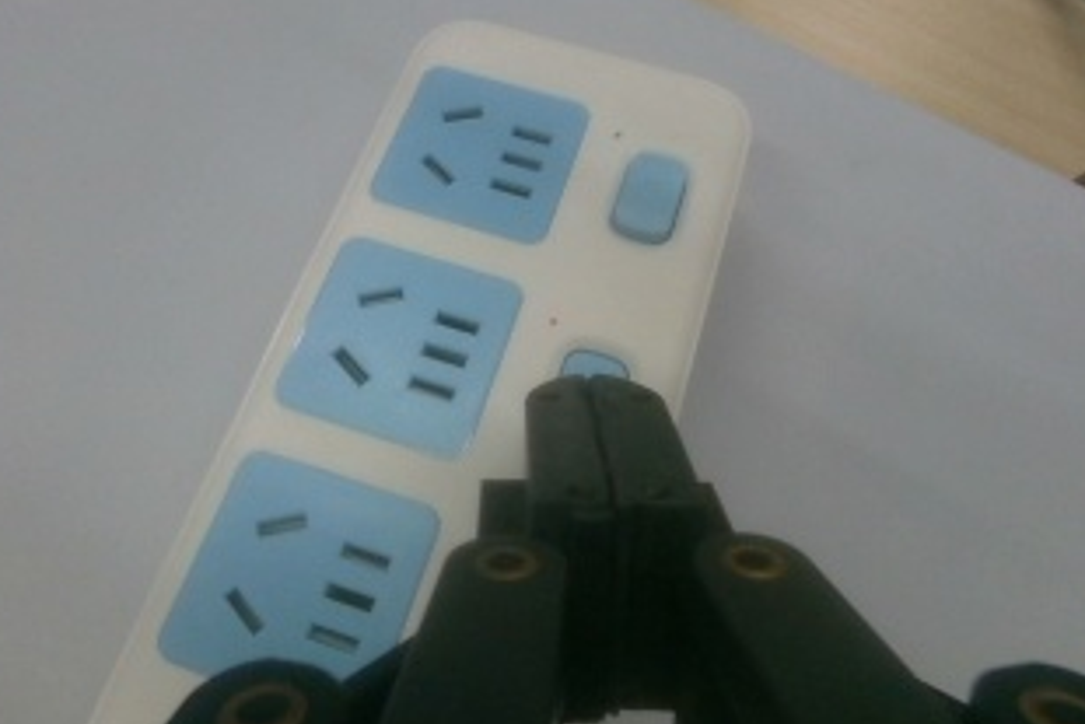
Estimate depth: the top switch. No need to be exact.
0.14 m
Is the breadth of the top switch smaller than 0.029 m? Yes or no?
Yes
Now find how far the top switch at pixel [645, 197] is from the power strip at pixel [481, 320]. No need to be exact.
0.04 m
